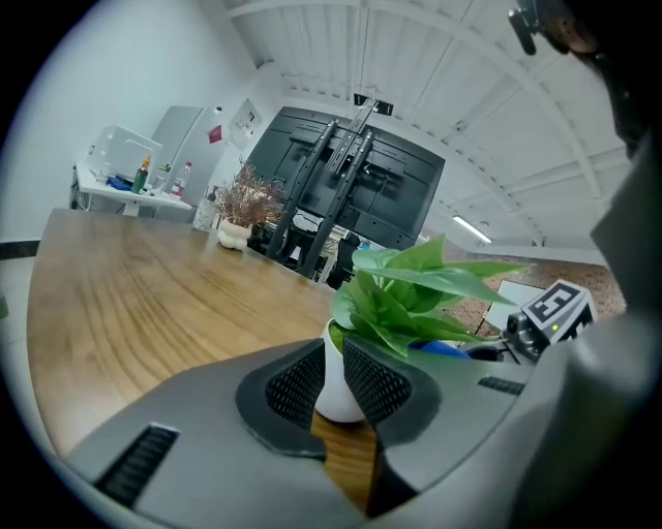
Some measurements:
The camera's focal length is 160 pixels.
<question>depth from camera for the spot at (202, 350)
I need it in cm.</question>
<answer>Somewhere near 12.4 centimeters.</answer>
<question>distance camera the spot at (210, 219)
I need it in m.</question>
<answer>The depth is 0.471 meters.</answer>
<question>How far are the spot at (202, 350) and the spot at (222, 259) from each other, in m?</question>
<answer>The distance is about 0.298 meters.</answer>
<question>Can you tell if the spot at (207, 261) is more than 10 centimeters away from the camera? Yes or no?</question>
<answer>yes</answer>
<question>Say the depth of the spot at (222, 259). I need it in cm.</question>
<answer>It's roughly 36.0 centimeters from the lens.</answer>
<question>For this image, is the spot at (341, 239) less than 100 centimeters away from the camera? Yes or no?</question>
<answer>no</answer>
